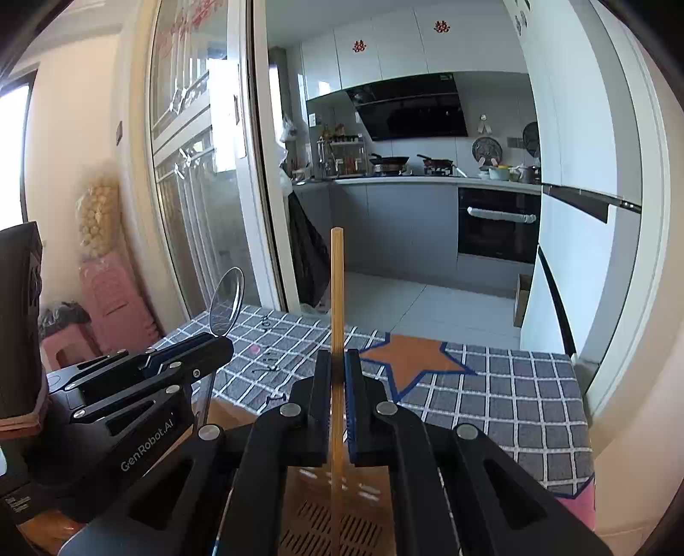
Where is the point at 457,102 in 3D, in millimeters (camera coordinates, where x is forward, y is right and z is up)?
(1418, 911, 1414)

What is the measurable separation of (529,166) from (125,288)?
269.4 centimetres

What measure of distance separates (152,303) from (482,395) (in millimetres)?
1464

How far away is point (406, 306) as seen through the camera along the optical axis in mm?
1639

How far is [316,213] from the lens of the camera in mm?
2036

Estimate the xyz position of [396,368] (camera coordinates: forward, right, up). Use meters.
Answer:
(0.360, 0.088, -0.109)

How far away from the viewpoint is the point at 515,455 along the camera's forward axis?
0.617 ft

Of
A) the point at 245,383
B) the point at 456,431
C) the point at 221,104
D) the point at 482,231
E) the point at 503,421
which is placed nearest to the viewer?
the point at 456,431

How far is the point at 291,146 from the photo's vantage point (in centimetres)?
214.9

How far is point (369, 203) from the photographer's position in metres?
1.868

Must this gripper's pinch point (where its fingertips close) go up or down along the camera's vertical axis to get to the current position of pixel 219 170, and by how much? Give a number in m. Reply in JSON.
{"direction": "up", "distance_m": 0.334}

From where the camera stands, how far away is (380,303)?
5.634 ft

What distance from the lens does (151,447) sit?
6.9 centimetres

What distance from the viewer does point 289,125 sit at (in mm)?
2027

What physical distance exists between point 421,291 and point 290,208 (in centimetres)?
124.8

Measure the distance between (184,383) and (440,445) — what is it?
11.8 centimetres

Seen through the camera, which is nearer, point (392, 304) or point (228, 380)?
point (228, 380)

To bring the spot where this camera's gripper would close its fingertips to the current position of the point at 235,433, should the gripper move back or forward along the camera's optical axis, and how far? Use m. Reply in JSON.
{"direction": "back", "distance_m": 0.059}

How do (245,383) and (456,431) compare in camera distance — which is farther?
(245,383)

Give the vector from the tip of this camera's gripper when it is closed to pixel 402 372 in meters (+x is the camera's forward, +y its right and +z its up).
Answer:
(0.220, 0.094, -0.076)

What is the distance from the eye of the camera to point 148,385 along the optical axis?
9.6 cm

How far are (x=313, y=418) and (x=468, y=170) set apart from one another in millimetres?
2241

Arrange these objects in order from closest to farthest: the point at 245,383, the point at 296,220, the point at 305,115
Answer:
the point at 245,383
the point at 296,220
the point at 305,115

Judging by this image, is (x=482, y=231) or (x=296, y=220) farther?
(x=482, y=231)

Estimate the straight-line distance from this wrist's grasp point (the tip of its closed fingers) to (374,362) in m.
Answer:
0.263

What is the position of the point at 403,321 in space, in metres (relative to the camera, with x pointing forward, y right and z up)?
(1.490, 0.399, -0.167)

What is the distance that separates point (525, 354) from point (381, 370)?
9.30 inches
